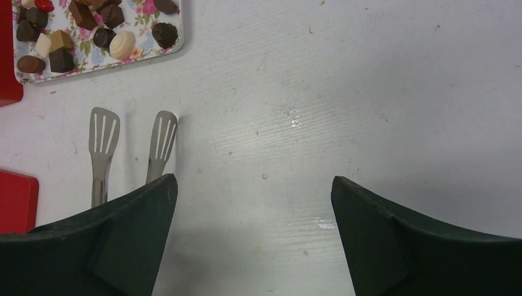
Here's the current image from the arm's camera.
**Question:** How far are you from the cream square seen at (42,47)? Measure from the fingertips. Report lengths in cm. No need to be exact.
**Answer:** About 40 cm.

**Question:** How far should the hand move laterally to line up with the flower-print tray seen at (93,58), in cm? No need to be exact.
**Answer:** Left: 22 cm.

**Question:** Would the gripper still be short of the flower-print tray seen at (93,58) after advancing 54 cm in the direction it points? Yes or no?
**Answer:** No.

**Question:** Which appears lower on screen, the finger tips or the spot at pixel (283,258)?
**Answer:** The spot at pixel (283,258).

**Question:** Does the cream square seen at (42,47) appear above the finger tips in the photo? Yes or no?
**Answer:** Yes.

